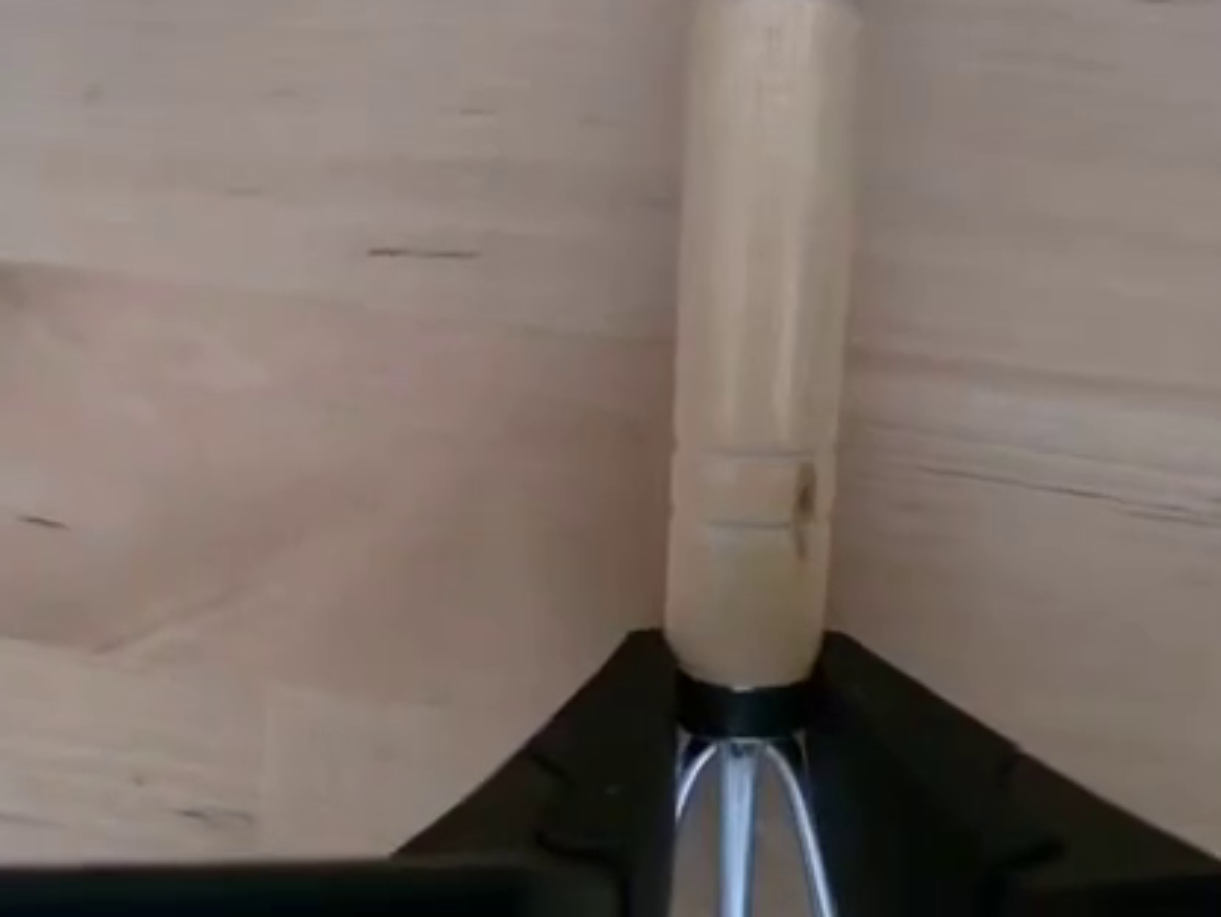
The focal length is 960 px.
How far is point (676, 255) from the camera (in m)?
0.106
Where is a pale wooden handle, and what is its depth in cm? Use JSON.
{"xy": [777, 28], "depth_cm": 8.8}
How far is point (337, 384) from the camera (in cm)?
11.1
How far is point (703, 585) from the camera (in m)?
0.095
